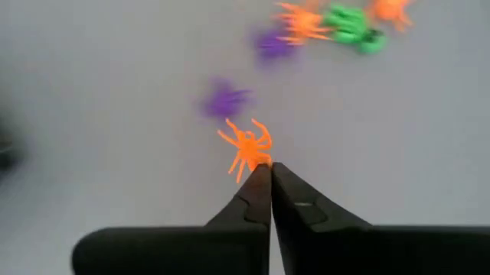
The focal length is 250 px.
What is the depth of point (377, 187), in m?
0.15
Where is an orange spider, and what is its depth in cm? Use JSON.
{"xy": [390, 14], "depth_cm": 13.9}
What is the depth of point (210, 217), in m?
0.15
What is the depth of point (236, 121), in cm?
14.5
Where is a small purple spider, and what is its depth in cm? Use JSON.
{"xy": [223, 105], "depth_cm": 14.5}
